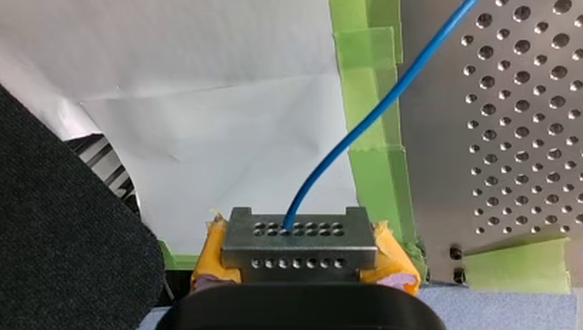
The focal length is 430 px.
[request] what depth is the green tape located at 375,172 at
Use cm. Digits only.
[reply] 34.7
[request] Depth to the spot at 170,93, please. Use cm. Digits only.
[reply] 37.9
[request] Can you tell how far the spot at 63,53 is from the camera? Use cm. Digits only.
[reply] 39.1
